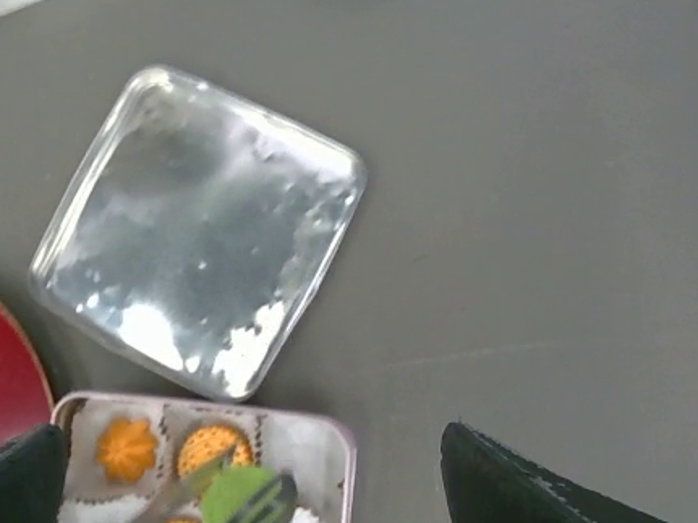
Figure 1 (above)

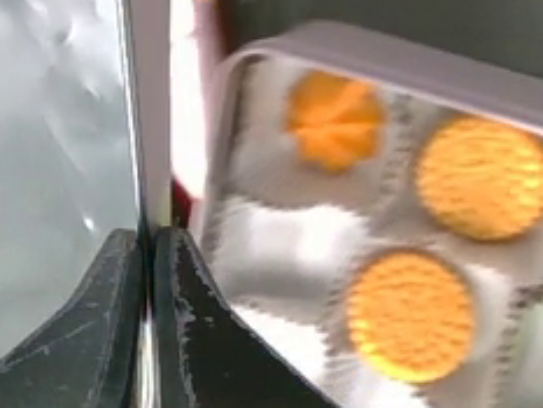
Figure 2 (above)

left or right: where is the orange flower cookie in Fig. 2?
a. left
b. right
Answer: b. right
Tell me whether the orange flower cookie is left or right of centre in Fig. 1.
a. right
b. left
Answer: b. left
